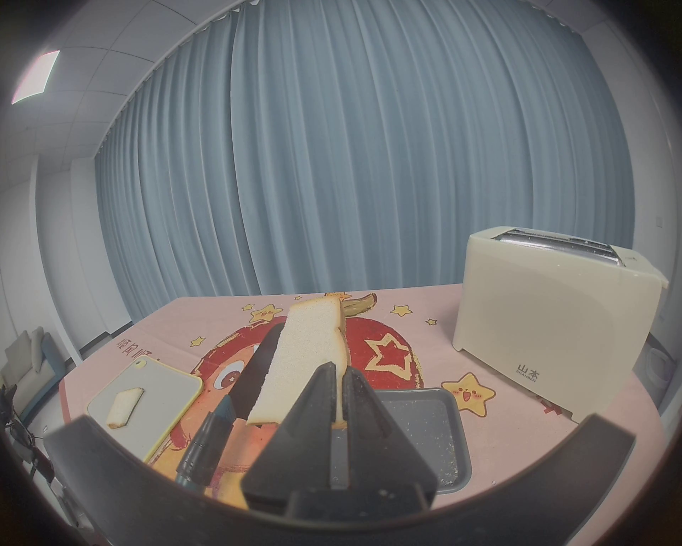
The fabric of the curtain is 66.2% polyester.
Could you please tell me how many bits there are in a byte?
Eight bits
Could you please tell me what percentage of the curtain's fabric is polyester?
The curtain's fabric is 66.2% polyester.
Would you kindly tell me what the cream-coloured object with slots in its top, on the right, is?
It is a toaster.
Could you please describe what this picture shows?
A black gripper is holding a slice of white bread above a table with a pink cartoon-patterned cloth, with a toaster, a tray and a cutting board on it and a blue curtain behind.
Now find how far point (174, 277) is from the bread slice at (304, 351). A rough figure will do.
1874 mm
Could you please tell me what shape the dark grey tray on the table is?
The tray is a rectangle with rounded corners.
